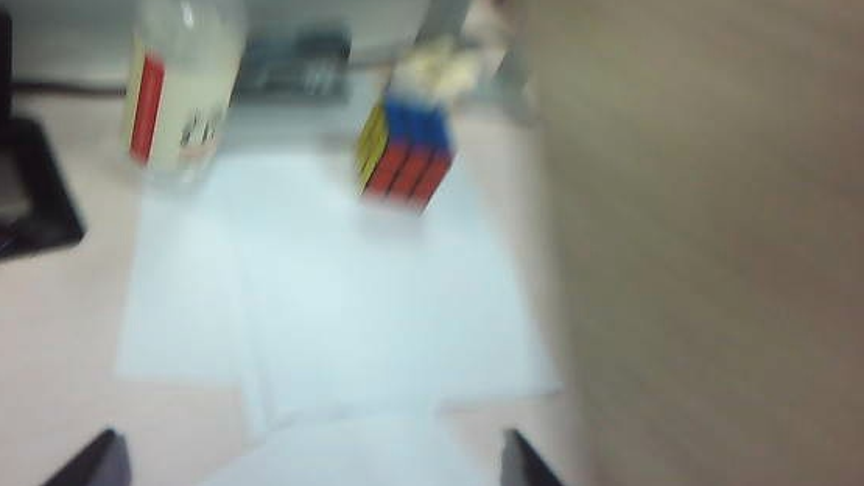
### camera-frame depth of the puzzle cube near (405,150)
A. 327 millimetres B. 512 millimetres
B

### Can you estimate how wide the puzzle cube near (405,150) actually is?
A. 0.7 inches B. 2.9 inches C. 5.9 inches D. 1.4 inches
B

